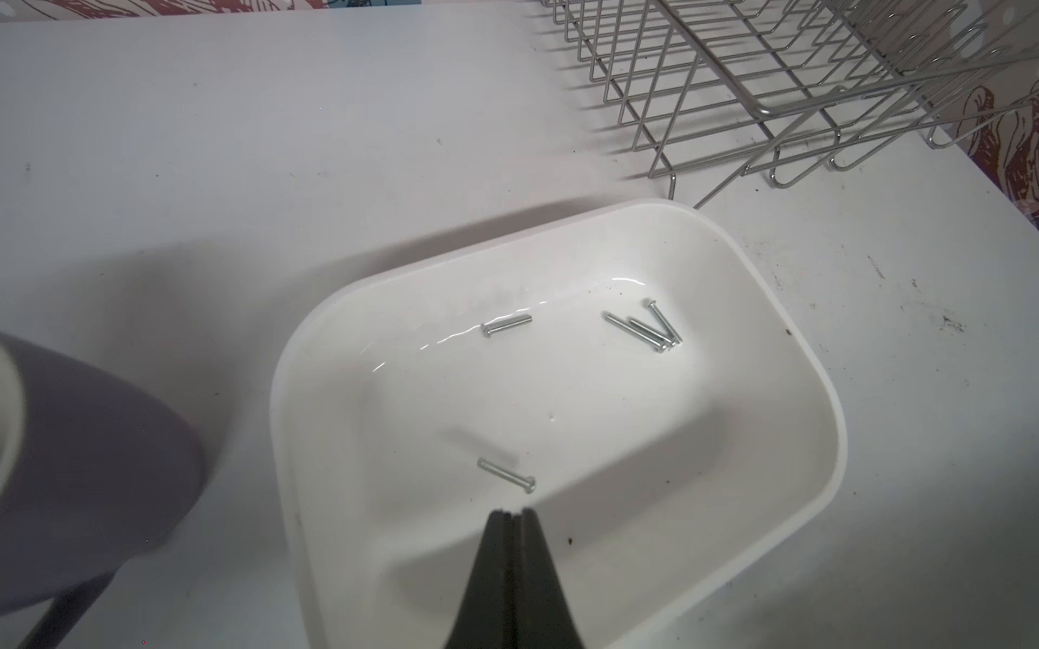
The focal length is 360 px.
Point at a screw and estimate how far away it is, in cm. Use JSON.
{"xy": [485, 465], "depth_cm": 20.3}
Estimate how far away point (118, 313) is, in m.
0.211
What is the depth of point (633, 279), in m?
0.254
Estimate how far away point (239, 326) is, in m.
0.217
